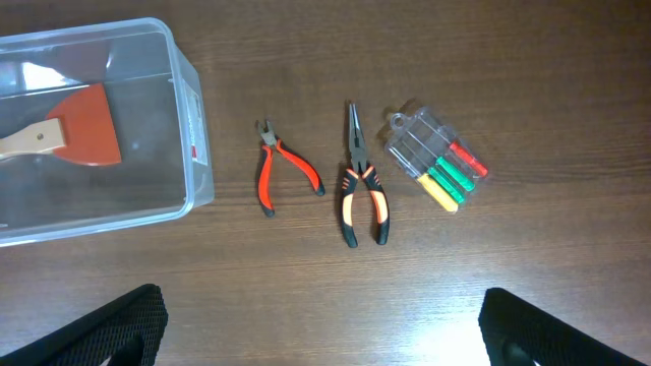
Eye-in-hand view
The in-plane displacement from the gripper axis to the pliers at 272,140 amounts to 6.2cm left and 4.7cm down.
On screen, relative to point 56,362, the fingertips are higher.
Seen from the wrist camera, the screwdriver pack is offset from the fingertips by 12.9cm right.
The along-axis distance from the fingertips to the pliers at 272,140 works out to 30.2cm.
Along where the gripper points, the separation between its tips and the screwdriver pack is 29.9cm.
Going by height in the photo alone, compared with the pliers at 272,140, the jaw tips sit lower.
